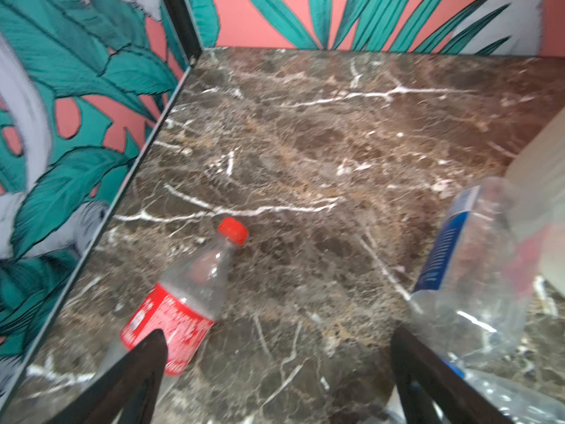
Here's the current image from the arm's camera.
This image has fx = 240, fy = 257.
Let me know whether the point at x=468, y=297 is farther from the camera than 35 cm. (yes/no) no
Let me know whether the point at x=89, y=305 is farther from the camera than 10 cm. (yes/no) yes
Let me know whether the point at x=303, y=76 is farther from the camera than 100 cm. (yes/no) no
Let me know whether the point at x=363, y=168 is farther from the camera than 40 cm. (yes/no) no
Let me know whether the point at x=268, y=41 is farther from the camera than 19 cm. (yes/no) yes
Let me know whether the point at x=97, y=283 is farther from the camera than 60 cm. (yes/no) no
